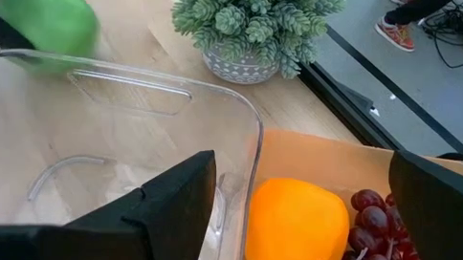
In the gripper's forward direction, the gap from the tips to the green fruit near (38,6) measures 165 mm.
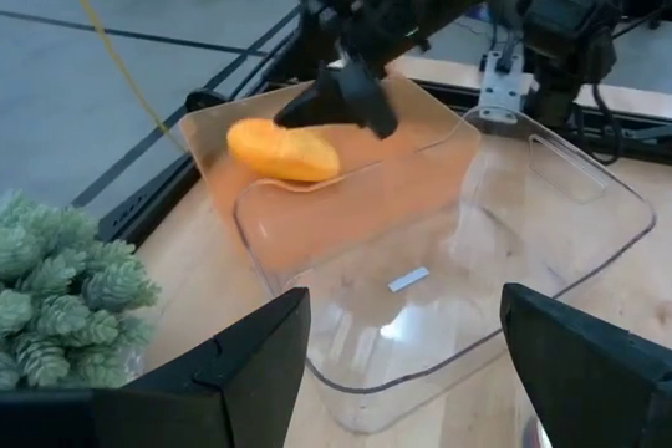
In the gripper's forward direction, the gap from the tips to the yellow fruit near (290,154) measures 251 mm.
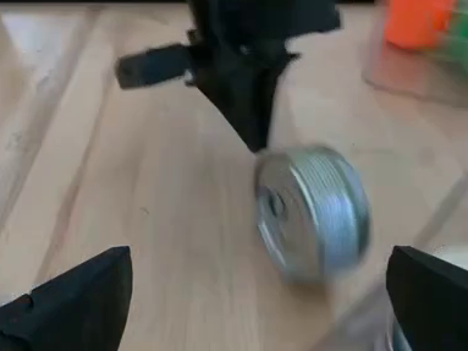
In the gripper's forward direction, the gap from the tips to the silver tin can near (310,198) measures 93 mm.
